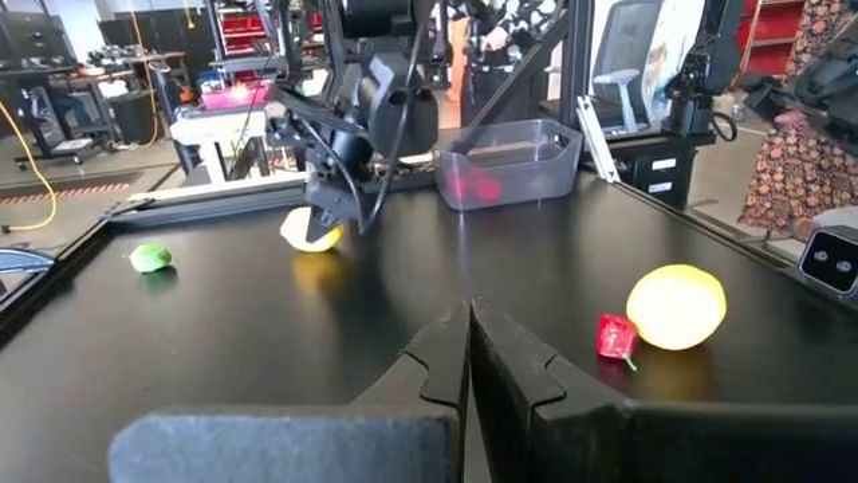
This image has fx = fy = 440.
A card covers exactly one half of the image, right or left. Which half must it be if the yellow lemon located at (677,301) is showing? left
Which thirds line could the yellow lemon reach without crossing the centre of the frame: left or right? right
